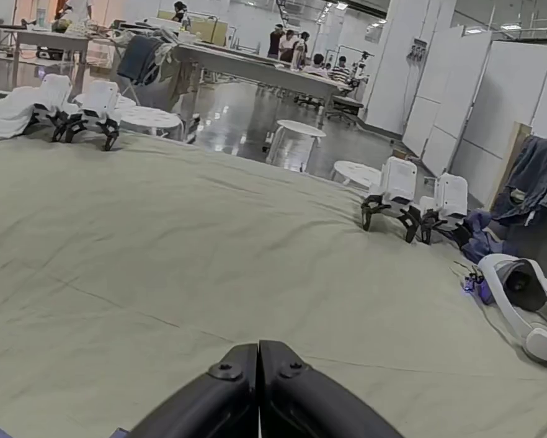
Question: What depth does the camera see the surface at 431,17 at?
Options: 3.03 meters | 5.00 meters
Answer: 5.00 meters

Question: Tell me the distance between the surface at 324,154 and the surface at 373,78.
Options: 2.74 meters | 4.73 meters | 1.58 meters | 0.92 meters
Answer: 2.74 meters

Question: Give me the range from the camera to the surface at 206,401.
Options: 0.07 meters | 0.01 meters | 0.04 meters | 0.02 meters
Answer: 0.07 meters

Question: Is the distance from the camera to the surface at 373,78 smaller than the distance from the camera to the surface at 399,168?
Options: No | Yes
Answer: No

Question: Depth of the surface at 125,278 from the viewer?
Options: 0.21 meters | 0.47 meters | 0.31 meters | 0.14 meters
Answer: 0.47 meters

